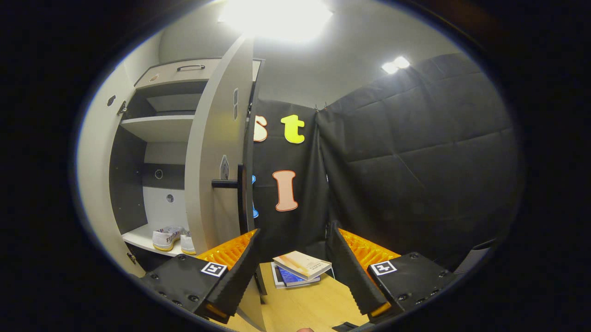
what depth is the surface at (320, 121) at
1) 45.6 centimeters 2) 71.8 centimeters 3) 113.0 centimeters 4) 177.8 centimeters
3
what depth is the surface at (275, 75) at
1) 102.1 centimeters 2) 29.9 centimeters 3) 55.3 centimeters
1
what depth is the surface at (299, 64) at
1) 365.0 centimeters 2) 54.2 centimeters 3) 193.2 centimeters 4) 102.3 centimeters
4
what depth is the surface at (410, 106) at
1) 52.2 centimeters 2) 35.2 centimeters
1
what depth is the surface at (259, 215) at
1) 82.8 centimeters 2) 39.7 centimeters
1
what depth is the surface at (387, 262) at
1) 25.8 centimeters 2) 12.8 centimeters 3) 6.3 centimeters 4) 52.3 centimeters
3
